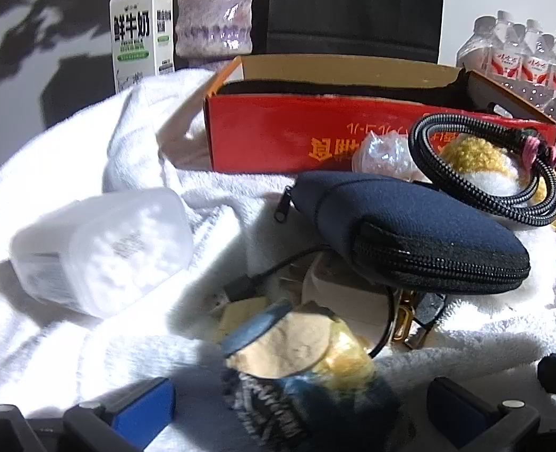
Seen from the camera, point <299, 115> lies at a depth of 12.3 in.
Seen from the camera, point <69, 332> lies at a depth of 5.9 in.
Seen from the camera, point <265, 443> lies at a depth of 4.2 in.
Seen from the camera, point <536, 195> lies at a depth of 7.1 in.
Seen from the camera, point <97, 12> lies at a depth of 24.5 in.
